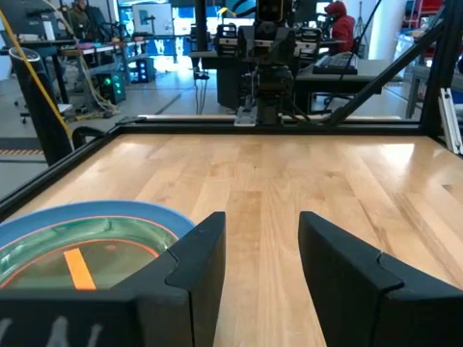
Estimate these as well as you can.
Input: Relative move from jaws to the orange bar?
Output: left by 136 mm / down by 100 mm / forward by 112 mm
